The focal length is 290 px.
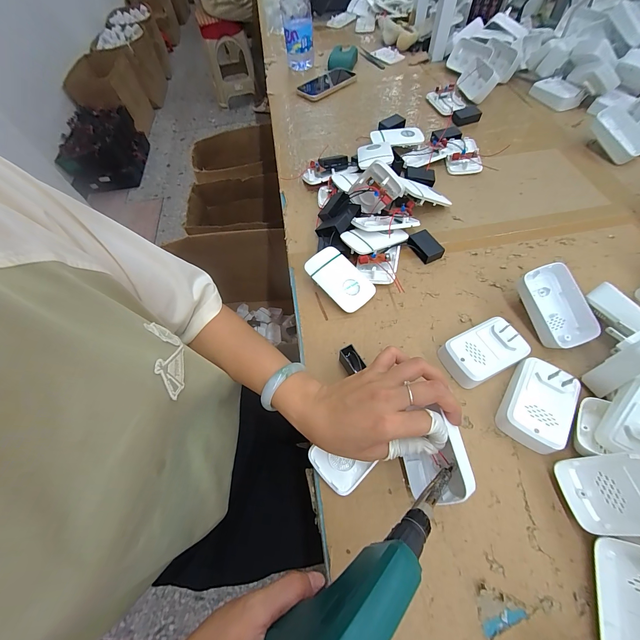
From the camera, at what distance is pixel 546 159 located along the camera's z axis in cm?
51.3

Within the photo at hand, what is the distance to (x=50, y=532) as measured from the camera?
16.3 centimetres

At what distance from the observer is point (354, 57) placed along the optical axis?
2.444 feet

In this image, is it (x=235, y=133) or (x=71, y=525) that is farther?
(x=235, y=133)

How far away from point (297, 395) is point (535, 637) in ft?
0.89

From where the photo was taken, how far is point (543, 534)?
260 mm

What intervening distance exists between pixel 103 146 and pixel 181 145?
1.627 feet

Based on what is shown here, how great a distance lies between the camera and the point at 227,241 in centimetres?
105.8

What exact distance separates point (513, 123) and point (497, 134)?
0.04 meters

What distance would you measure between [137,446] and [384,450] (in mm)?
202

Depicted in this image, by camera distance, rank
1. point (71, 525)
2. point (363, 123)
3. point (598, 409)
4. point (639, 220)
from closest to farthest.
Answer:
point (71, 525), point (598, 409), point (639, 220), point (363, 123)

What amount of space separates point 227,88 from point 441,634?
281.8cm

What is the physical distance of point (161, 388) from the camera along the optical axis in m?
0.23

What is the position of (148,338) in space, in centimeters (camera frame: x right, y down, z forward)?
(-13.6, 1.5, 22.6)

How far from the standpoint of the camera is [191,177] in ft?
6.07

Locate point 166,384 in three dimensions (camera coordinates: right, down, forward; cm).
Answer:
(-12.3, 5.2, 23.1)

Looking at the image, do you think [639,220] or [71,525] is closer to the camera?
[71,525]

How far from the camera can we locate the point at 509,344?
32.2cm

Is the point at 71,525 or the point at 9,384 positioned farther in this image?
the point at 71,525

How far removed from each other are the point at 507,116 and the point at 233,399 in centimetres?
75.8

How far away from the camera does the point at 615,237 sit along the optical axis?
42.3 cm

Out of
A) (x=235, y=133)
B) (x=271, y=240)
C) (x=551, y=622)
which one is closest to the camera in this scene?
(x=551, y=622)

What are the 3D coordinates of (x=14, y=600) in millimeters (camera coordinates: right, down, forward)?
(-163, 149, 152)
